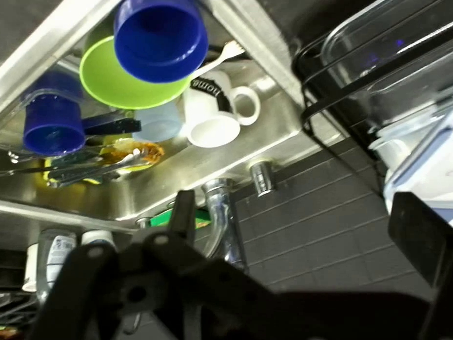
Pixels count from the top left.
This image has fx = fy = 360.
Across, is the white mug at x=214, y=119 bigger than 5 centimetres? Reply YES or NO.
YES
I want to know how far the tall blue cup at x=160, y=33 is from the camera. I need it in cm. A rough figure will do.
Roughly 38 centimetres.
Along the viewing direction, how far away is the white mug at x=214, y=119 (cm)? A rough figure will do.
Maybe 57 centimetres.
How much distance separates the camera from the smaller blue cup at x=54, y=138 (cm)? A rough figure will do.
I'd say 50 centimetres.
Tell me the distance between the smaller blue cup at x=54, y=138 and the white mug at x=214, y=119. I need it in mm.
Around 235 millimetres.
